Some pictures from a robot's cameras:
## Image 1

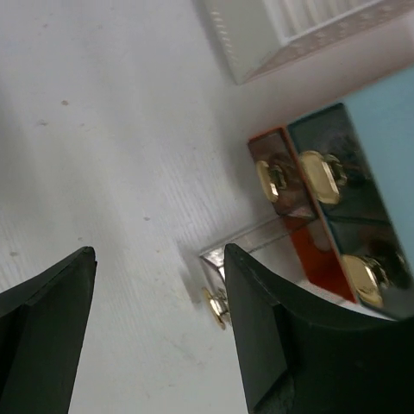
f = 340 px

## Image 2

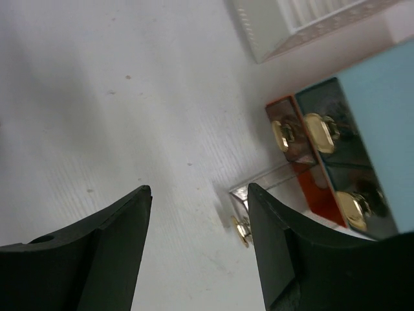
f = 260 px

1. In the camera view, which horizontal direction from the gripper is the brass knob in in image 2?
Right.
